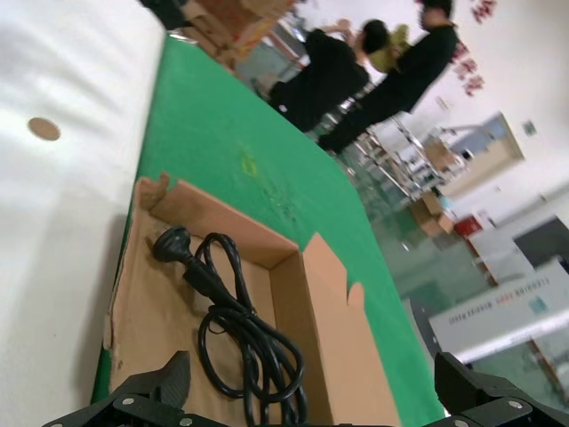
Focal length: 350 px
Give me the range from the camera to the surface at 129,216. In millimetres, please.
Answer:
341
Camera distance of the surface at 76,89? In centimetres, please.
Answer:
38.4
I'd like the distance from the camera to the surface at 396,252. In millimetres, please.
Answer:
3689
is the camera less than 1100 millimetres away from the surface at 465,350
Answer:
nope
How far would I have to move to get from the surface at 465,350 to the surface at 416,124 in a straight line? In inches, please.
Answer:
155.2
